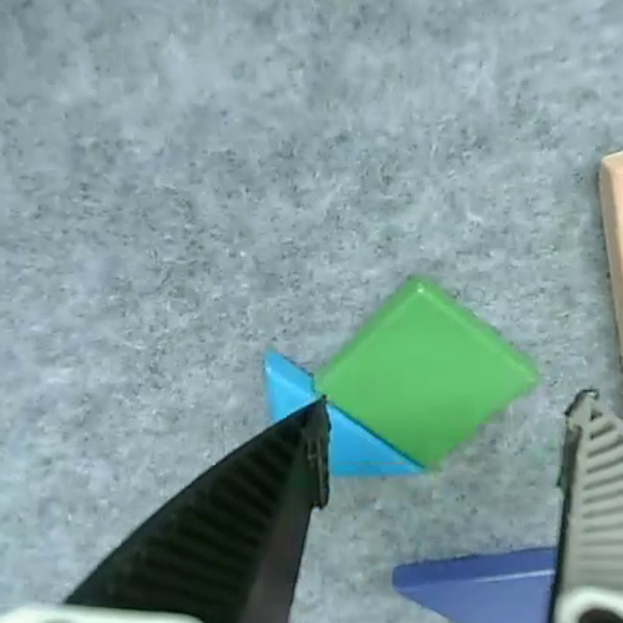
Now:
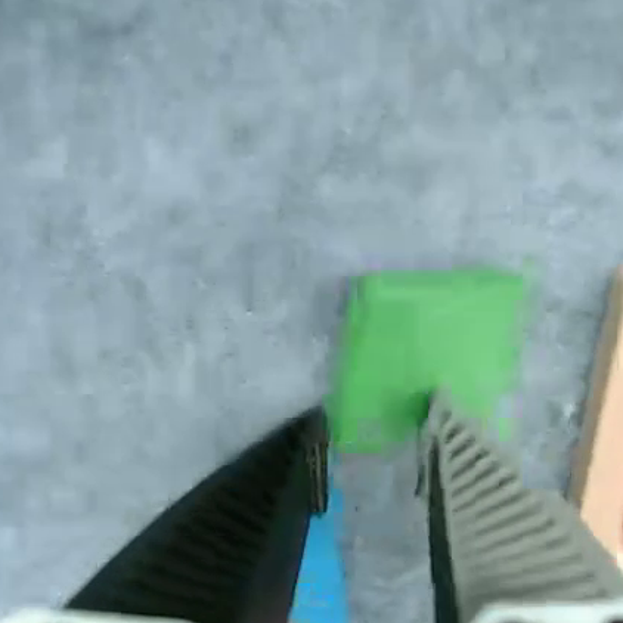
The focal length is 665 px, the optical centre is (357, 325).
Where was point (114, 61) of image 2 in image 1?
out of view
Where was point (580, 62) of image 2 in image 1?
out of view
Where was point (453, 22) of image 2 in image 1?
out of view
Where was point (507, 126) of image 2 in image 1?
out of view
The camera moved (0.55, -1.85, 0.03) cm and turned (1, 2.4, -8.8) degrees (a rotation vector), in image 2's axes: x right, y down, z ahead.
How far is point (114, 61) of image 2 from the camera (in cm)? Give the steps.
In image 1: out of view, so can't triangulate
Depth ≈ 10.1 cm
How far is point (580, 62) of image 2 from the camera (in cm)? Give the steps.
In image 1: out of view, so can't triangulate
Depth ≈ 10.0 cm
